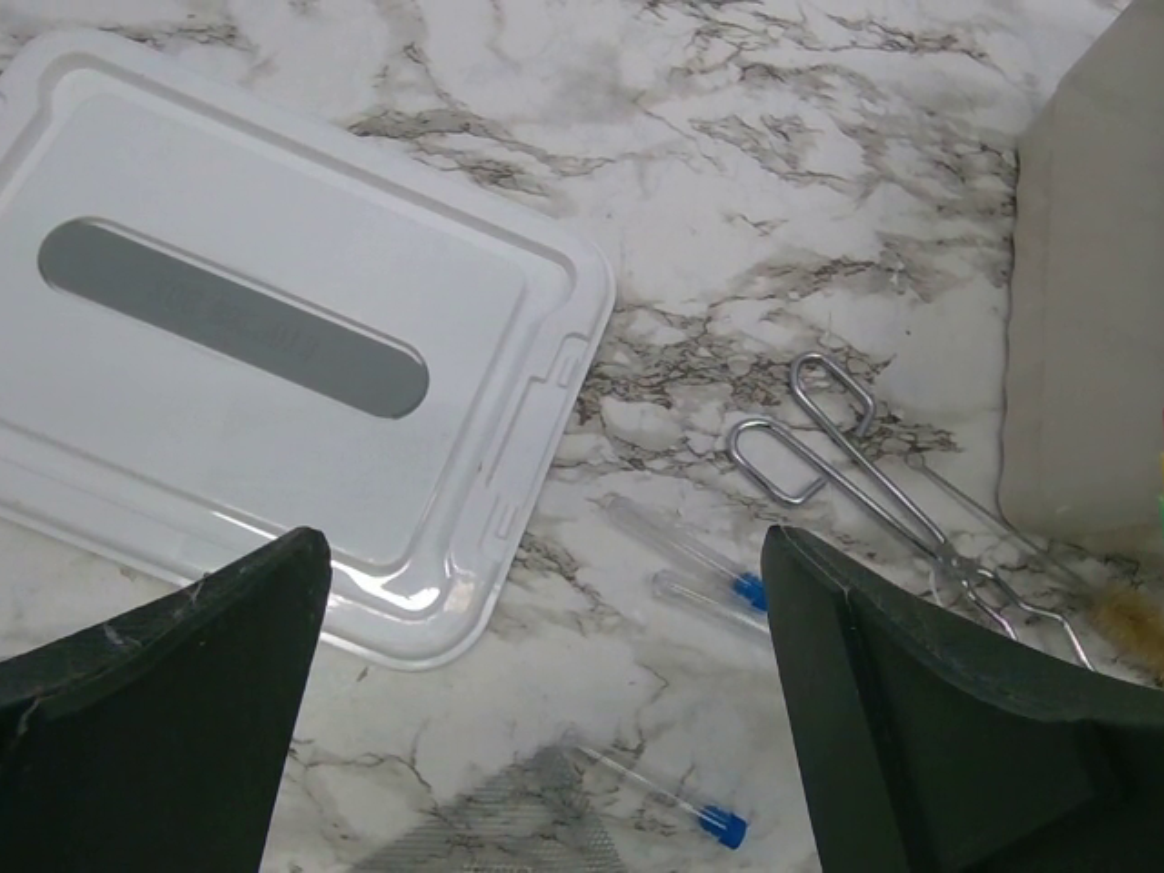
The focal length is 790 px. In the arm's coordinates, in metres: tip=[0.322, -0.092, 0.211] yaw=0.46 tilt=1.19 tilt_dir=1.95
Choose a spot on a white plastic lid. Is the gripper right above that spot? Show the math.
White plastic lid: pixel (28, 382)
Spot straight below the gripper: (483, 628)
Error right in the picture ≈ -0.186 m
Error up in the picture ≈ 0.095 m
Picture right, in the arm's axes = (cos(yaw), sin(yaw)) = (cos(0.46), sin(0.46)) = (0.896, 0.444)
Picture up, in the arm's axes = (-sin(yaw), cos(yaw)) = (-0.444, 0.896)
Move = error right · picture right + error up · picture up = -0.186 · (0.896, 0.444) + 0.095 · (-0.444, 0.896) = (-0.209, 0.003) m
Target = tip + move = (0.322, -0.092) + (-0.209, 0.003) = (0.113, -0.089) m
Length of the move = √((-0.209)² + 0.003²) = 0.209 m
Lined up (within 0.02 m)? 0.209 ≥ 0.02, so no
